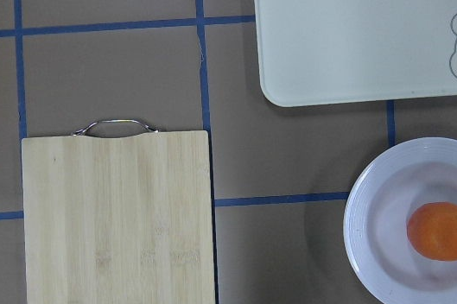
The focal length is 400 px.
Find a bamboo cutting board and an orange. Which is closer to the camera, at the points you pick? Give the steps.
Bamboo cutting board: pixel (118, 210), depth ~ 52.0 cm
Orange: pixel (441, 230), depth ~ 46.0 cm
Depths: 46.0 < 52.0
Closer to the camera: orange
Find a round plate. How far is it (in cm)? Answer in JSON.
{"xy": [426, 169], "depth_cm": 50.2}
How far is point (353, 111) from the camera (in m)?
0.524
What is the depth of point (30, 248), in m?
0.522
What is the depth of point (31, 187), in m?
0.522
